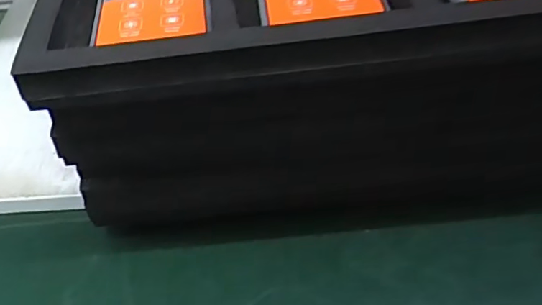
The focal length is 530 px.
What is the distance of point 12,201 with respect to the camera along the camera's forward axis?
18.60 inches

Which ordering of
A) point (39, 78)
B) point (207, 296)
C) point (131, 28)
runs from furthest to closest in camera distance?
point (207, 296)
point (131, 28)
point (39, 78)

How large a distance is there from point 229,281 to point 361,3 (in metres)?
0.234

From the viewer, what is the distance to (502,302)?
0.440m

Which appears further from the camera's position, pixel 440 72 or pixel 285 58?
pixel 440 72

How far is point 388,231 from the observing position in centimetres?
46.1

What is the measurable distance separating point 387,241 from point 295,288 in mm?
85

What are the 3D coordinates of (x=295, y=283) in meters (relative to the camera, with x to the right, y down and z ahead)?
(0.017, 0.104, 0.435)

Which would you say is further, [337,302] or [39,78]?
[337,302]

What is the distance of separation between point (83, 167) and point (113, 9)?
0.122 m

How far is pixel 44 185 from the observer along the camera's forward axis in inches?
19.01

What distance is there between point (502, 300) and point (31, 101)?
374mm

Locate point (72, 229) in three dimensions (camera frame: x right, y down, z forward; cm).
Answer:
(-18.0, 6.9, 46.2)

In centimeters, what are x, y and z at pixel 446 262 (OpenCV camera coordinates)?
(13.3, 8.5, 43.8)

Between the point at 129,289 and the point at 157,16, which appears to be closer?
the point at 157,16

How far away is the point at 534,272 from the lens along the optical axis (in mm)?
436

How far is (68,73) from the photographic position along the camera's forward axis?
300 millimetres

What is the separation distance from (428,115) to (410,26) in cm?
9.0

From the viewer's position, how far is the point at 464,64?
345mm

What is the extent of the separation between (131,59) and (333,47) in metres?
0.115

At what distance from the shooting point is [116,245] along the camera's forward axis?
0.455m

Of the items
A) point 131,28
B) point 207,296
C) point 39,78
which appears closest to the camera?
point 39,78

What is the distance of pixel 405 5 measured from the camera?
33.1cm
